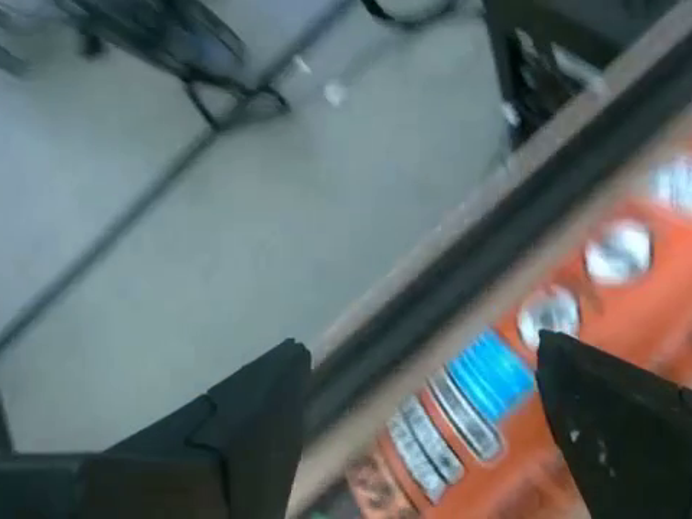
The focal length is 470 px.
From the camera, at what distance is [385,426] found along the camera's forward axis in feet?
0.503

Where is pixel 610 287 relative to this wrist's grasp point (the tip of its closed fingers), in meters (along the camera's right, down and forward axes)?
(0.052, -0.013, 0.009)

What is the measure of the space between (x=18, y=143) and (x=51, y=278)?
721 millimetres

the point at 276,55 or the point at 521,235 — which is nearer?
the point at 521,235

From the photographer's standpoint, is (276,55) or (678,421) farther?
(276,55)

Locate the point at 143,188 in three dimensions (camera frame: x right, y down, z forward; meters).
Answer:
(-0.629, -0.222, 1.497)

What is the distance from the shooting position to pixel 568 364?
0.281 ft

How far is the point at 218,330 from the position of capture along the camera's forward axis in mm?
1113

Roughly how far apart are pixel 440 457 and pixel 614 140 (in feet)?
0.402

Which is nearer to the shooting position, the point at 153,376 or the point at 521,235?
the point at 521,235

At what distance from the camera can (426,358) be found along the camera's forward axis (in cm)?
16.5

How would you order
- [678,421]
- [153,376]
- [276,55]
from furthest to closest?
[276,55] > [153,376] > [678,421]

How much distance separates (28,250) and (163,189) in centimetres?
68.3

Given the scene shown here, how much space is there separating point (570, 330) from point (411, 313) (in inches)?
2.49

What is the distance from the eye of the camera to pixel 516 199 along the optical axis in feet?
0.542

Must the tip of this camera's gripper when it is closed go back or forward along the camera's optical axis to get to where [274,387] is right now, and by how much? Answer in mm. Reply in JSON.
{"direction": "back", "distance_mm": 29}

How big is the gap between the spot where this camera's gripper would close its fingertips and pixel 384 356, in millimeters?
65

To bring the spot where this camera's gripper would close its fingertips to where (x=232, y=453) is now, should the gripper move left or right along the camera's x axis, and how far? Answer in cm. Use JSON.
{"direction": "left", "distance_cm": 3.2}

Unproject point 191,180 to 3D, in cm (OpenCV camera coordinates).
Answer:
(-42.5, -21.6, 131.8)

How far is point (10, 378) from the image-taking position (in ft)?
4.609

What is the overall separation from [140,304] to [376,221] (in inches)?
27.20

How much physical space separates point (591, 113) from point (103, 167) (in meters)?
1.742

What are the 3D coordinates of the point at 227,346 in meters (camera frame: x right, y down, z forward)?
(-0.270, 0.200, 1.086)

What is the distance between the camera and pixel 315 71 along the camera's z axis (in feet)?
4.076

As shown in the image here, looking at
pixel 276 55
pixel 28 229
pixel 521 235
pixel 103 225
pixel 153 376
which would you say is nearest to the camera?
pixel 521 235

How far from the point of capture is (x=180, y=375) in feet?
3.683

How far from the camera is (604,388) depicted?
0.074 m
